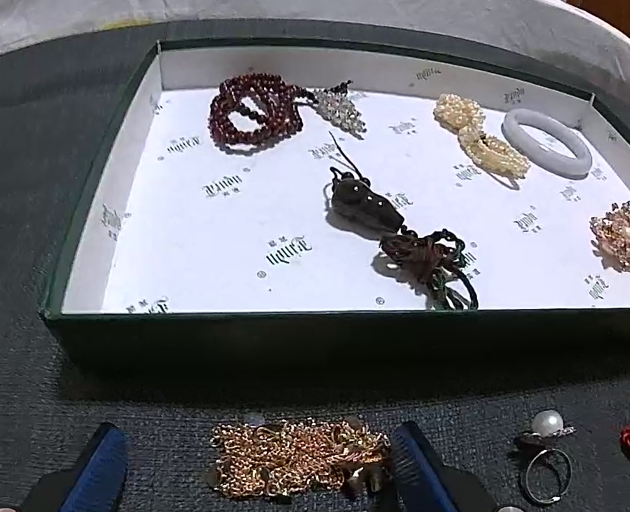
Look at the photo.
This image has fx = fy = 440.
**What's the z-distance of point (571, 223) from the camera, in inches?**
Close to 8.3 in.

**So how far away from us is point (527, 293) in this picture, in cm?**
16.9 cm or so.

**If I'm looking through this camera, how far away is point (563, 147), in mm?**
Roughly 275 mm from the viewpoint.

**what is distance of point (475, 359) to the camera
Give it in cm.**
About 13.3 cm from the camera.

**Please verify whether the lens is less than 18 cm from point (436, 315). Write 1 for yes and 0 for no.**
1

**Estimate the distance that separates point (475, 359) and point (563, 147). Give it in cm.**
That's roughly 22.3 cm.

